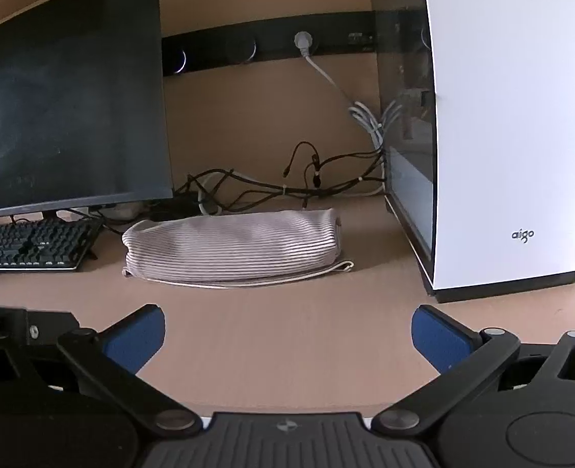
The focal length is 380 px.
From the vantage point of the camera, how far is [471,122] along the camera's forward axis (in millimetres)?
319

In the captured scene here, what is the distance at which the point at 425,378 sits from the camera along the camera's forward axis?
0.298 meters

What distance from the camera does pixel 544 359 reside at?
2.95 inches

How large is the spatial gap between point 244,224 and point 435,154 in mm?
274

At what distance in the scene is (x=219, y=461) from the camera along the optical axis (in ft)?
0.157

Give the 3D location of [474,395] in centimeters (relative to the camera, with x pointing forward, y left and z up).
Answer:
(6.5, -3.8, -3.3)

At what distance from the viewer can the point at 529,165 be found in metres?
0.327

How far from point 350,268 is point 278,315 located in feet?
0.443

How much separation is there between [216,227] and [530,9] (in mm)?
470

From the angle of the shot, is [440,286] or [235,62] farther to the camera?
[235,62]

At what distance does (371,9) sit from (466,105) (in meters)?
0.455

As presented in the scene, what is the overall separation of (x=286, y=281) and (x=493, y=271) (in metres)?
0.250

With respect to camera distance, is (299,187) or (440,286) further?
(299,187)

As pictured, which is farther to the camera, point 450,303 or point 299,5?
point 299,5

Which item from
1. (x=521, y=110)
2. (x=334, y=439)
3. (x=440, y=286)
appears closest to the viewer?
(x=334, y=439)

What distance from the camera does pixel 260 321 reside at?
0.400 m

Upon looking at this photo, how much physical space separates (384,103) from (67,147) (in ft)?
1.891

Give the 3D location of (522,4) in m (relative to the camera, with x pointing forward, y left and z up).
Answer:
(0.266, -0.230, 0.220)

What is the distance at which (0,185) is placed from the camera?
621mm

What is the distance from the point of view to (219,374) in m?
0.322

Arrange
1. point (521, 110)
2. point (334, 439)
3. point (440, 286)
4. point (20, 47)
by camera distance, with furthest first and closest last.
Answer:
point (20, 47), point (440, 286), point (521, 110), point (334, 439)

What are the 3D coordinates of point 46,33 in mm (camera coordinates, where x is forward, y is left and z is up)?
(530, 454, 369)

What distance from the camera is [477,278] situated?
0.381 meters
